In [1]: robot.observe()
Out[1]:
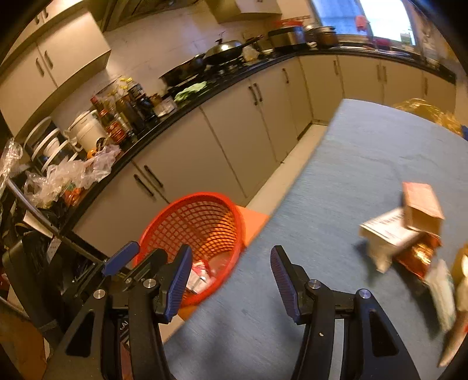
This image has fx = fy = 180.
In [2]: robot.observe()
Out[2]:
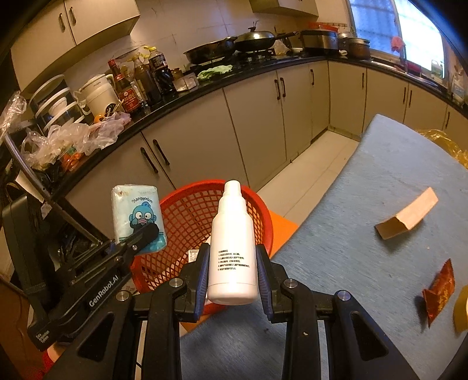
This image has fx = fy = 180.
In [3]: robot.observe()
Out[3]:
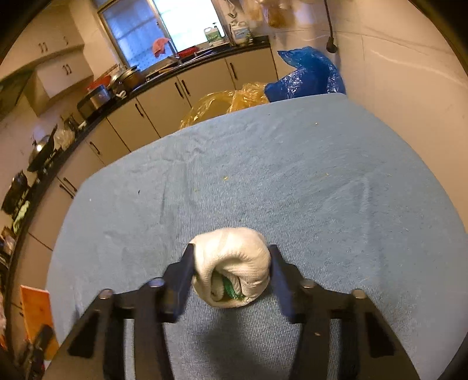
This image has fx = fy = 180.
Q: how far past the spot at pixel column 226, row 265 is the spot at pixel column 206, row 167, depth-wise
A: About 13.8 centimeters
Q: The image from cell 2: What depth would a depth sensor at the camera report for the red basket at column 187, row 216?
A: About 32.1 centimeters
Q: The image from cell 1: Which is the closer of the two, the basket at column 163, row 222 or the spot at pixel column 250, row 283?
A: The spot at pixel column 250, row 283
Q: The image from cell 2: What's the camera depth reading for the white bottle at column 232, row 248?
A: About 10.3 centimeters
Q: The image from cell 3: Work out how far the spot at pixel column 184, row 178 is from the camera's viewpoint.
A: About 23.7 centimeters
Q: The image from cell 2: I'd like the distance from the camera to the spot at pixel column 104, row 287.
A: About 9.2 centimeters
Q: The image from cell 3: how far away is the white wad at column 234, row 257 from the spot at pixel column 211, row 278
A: About 2.3 centimeters
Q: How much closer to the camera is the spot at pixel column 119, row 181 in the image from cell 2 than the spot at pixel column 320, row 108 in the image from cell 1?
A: 80.3 centimeters
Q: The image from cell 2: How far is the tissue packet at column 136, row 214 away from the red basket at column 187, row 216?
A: About 15.4 centimeters
